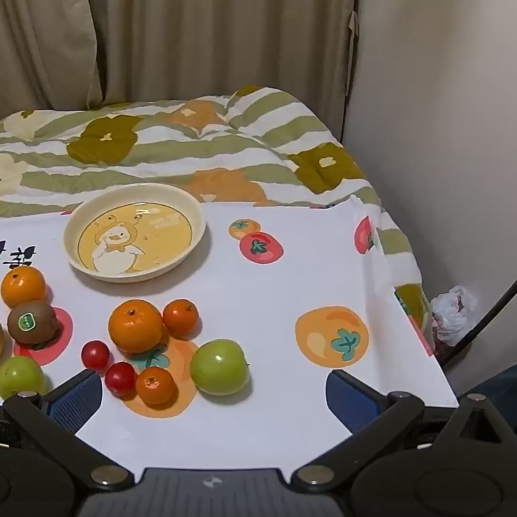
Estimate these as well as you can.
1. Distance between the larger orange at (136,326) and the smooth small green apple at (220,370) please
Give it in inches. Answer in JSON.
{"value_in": 3.9}
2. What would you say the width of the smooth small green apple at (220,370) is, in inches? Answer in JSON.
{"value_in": 2.1}
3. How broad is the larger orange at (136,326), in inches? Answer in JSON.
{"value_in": 2.3}
